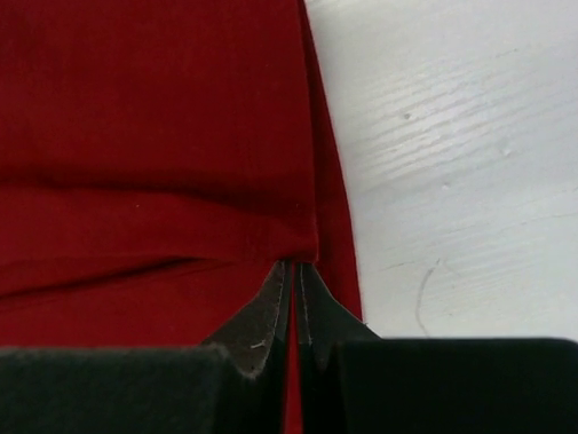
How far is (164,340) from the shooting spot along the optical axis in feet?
0.65

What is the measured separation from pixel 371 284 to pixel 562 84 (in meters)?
0.11

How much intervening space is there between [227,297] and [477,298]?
107 millimetres

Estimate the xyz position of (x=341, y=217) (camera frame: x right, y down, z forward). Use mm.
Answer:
(21, 0, 177)

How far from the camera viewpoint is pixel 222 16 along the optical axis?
14.8 centimetres

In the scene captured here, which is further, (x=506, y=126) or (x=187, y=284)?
(x=187, y=284)

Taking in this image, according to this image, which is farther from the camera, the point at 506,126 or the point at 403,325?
the point at 403,325

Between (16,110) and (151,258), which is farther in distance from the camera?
(151,258)

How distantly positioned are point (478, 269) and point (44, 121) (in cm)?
17.8

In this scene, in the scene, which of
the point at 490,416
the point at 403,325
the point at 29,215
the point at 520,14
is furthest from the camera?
the point at 403,325

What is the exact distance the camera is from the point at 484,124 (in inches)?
6.41

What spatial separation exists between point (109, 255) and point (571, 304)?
0.19 metres

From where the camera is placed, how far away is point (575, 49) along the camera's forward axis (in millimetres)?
150

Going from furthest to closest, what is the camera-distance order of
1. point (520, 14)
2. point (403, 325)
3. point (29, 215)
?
point (403, 325) → point (29, 215) → point (520, 14)

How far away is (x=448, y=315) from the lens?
19.7 centimetres

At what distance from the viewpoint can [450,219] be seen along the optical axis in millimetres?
179

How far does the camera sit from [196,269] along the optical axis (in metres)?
0.19

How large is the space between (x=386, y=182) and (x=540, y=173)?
58mm

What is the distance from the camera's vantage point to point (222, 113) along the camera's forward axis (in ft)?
0.52

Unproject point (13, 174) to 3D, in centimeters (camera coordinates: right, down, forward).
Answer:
(-10.4, -1.6, 17.0)

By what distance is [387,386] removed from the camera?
33mm

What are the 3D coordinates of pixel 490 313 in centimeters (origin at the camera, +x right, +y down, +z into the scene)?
(8.8, 4.2, 19.5)

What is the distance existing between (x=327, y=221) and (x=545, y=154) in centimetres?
8.6
